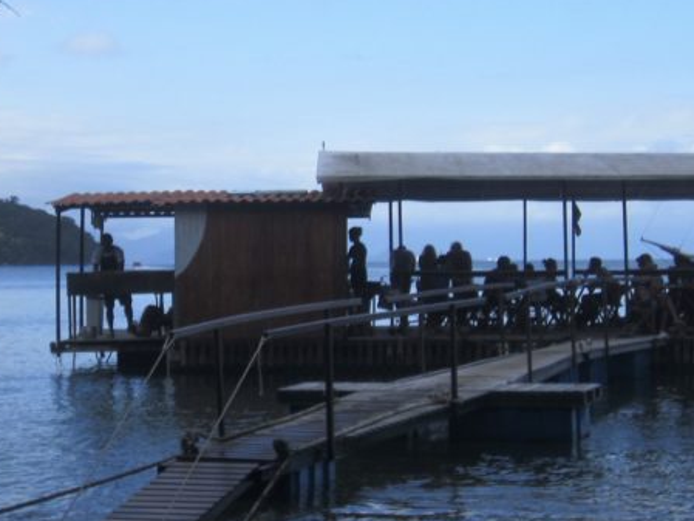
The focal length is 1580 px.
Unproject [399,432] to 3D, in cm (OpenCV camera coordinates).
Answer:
(55, 182, 1686)

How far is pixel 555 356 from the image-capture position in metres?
24.2

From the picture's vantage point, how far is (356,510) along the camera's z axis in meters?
14.5

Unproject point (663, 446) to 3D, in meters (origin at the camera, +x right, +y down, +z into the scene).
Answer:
(3.82, 2.24, 19.45)

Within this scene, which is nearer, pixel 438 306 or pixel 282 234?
pixel 438 306

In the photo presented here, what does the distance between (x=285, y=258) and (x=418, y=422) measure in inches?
463

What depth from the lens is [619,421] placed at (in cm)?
2239

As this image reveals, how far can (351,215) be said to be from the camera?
95.9 ft

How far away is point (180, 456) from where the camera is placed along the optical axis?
47.7ft

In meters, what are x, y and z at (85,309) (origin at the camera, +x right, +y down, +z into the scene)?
(-5.13, 0.97, 30.80)

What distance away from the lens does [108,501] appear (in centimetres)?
1515

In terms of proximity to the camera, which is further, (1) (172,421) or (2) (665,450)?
(1) (172,421)

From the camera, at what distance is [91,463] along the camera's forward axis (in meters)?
18.5

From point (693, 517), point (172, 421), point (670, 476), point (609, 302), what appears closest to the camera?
point (693, 517)

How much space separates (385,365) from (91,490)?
1256 cm

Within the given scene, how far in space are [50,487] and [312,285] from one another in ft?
40.4

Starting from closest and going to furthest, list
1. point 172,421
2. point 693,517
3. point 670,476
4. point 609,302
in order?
1. point 693,517
2. point 670,476
3. point 172,421
4. point 609,302

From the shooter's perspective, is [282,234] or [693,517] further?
[282,234]

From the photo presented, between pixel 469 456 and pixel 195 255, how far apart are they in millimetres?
11675

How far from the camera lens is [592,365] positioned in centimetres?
2644

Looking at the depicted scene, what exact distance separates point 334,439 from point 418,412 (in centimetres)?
246

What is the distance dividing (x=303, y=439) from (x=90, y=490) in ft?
7.67

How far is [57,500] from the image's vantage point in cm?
1553
